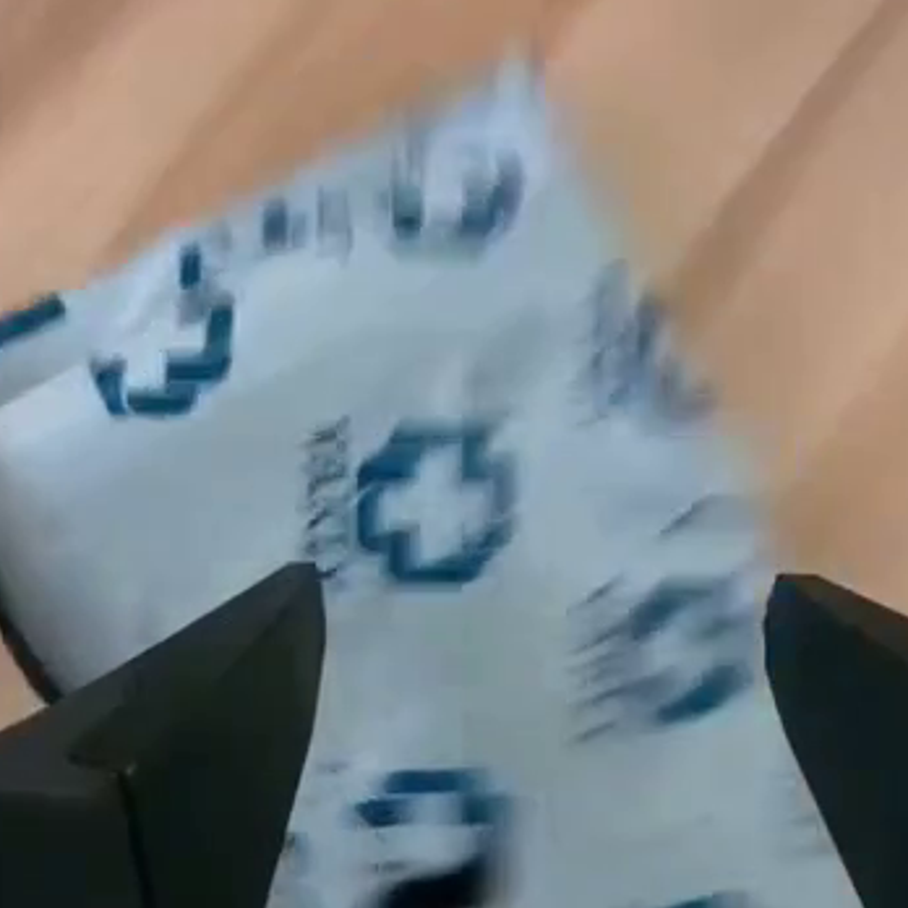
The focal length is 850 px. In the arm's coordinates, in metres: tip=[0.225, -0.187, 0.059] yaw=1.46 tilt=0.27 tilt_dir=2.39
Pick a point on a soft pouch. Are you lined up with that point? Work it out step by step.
Soft pouch: at (408, 523)
Where the gripper would land: (479, 519)
Offset right in the image ≈ -0.013 m
Offset up in the image ≈ 0.000 m
Image right, in the arm's axes = (cos(yaw), sin(yaw)) = (cos(1.46), sin(1.46)) = (0.111, 0.994)
Image up, in the arm's axes = (-sin(yaw), cos(yaw)) = (-0.994, 0.111)
Move = offset right × image right + offset up × image up = -0.013 × (0.111, 0.994) + 0.000 × (-0.994, 0.111) = (-0.001, -0.013) m
New position = tip + move = (0.225, -0.187) + (-0.001, -0.013) = (0.224, -0.200) m
Length of the move = √((-0.001)² + (-0.013)²) = 0.013 m
Lined up (within 0.02 m)? 0.013 < 0.02, so yes
